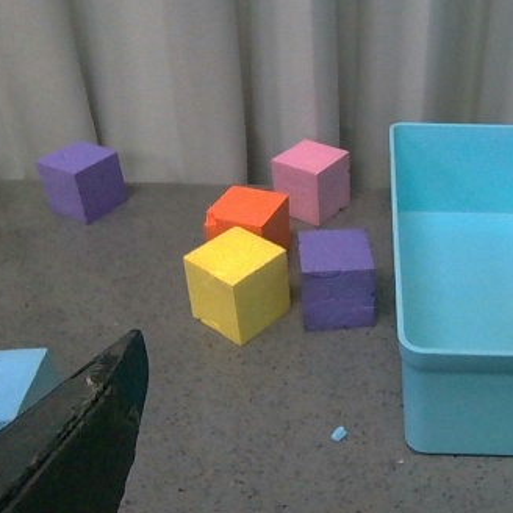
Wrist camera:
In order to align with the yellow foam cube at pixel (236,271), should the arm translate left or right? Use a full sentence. Relative to the gripper, the yellow foam cube at pixel (236,271) is on the left.
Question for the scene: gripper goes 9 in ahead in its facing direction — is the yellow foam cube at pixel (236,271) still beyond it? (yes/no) yes
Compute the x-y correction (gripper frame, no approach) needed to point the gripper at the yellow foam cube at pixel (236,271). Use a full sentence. The alignment correction needed for the yellow foam cube at pixel (236,271) in the tool frame is 3.5 in to the left and 8.3 in down.
